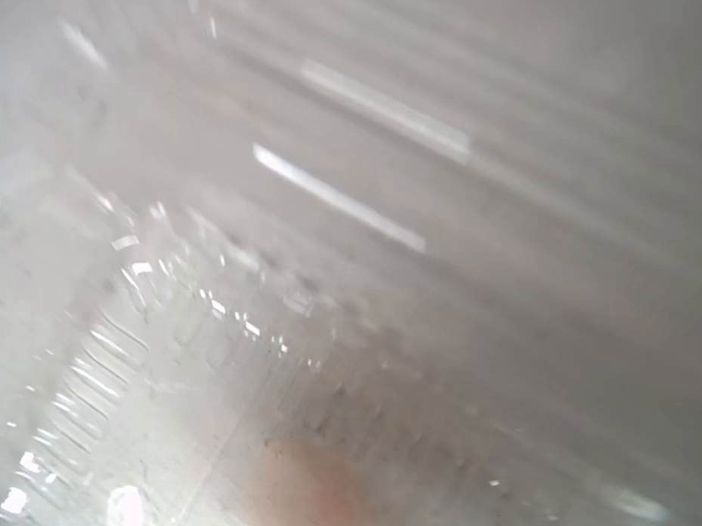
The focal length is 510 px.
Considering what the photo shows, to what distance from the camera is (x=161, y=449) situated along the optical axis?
0.468 feet

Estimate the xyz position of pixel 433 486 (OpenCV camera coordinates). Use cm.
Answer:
(2.1, 5.7, 14.3)

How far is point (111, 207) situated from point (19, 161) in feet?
0.122

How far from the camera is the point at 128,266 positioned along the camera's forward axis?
0.149 metres

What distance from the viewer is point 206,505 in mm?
141

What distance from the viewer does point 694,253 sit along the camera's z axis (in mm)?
151

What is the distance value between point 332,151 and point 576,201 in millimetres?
66

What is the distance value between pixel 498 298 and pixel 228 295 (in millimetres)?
75

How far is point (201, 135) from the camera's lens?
154 millimetres

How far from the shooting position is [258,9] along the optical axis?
6.26 inches

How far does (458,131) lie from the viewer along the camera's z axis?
15.5 centimetres

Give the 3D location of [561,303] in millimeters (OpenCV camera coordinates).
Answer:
(53, 11, 149)

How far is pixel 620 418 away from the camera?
146 mm

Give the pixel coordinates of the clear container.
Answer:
[121,356]

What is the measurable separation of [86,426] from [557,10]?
6.95 inches
